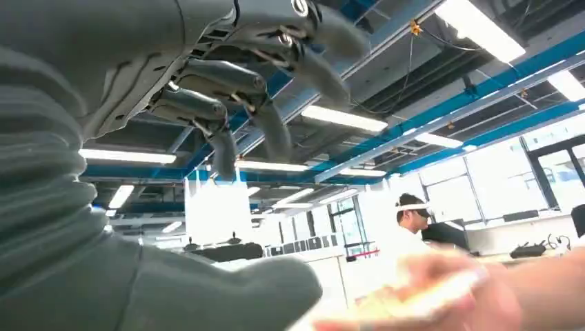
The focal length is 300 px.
Input: The point at (x=335, y=282) is how far from the camera?
Output: 18.3 in
Input: How far off is the point at (x=334, y=278) from whoever took this picture?
Output: 18.3 in
Input: Say the depth of the point at (x=346, y=292).
Output: 18.6 in
Input: How much is the distance from the point at (x=335, y=282) to the point at (x=331, y=276)?
Output: 0.5 in
Input: From where this photo was taken, how far away is the point at (x=331, y=276)?
Output: 18.2 in
Input: Calculate the distance from the point at (x=334, y=278) to the point at (x=346, y=292).
Output: 1.3 in
